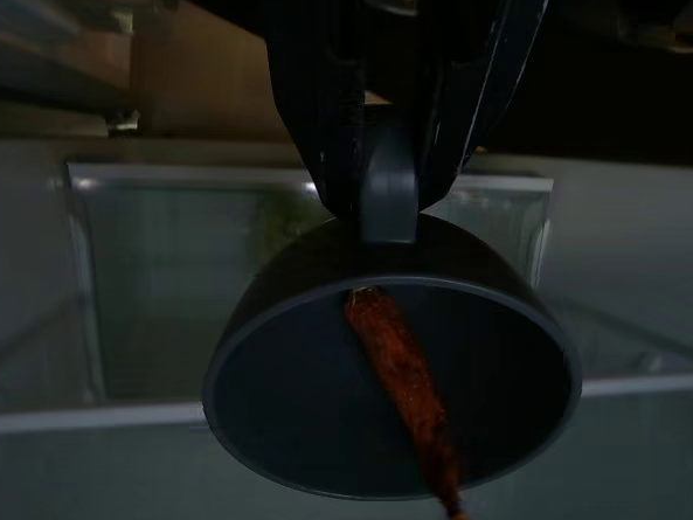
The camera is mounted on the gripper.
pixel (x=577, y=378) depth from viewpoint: 97 millimetres.
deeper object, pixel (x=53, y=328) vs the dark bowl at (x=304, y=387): Pixel (x=53, y=328).
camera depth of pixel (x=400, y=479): 141 millimetres.
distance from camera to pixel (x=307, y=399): 151 millimetres.
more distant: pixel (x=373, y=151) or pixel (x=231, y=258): Pixel (x=231, y=258).
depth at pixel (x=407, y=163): 81 millimetres.
